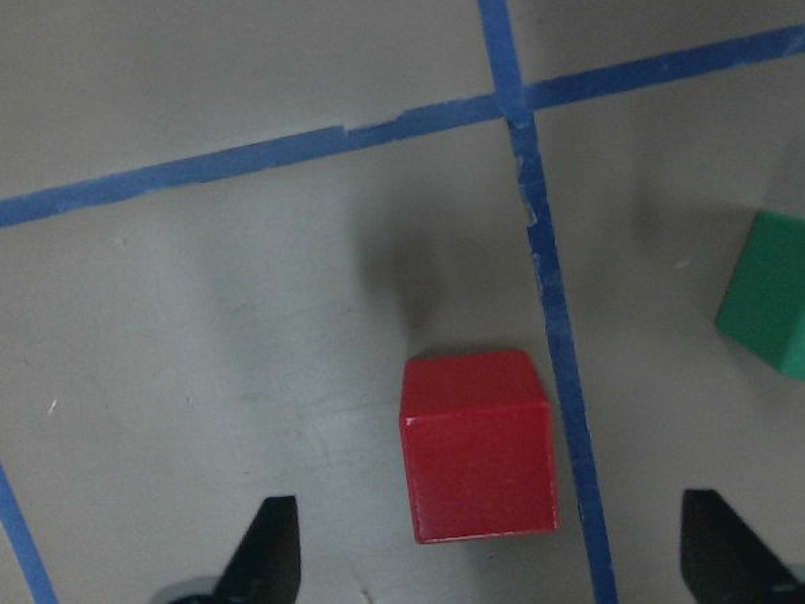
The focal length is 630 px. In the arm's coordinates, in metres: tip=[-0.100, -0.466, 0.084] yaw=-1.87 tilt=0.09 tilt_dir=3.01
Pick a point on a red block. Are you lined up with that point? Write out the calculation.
Red block: pixel (476, 434)
Where the gripper would land: (474, 434)
Gap right in the picture ~ 0.001 m
Gap up in the picture ~ 0.000 m
Picture right, in the arm's axes = (cos(yaw), sin(yaw)) = (cos(-1.87), sin(-1.87)) = (-0.295, -0.956)
Picture up, in the arm's axes = (-sin(yaw), cos(yaw)) = (0.956, -0.295)
Move = gap right * picture right + gap up * picture up = 0.001 * (-0.295, -0.956) + 0.000 * (0.956, -0.295) = (0.000, -0.001) m
Goal = tip + move = (-0.100, -0.466) + (0.000, -0.001) = (-0.100, -0.467) m
Distance to move = sqrt(0.000**2 + (-0.001)**2) = 0.001 m
Lined up (within 0.02 m)? 0.001 < 0.02, so yes
